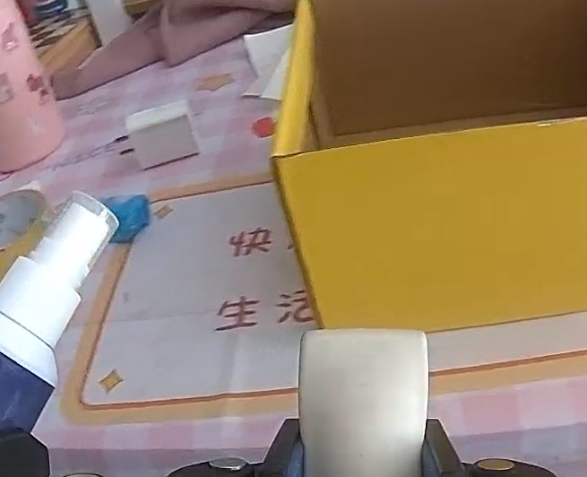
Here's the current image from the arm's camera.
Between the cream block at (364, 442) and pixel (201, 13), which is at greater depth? Pixel (201, 13)
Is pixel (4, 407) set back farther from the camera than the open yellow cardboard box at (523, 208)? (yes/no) No
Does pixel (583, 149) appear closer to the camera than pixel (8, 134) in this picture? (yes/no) Yes
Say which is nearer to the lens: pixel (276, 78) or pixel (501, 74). Pixel (501, 74)
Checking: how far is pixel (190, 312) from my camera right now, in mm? 395 mm
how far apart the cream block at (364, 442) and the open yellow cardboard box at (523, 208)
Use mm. 188 mm
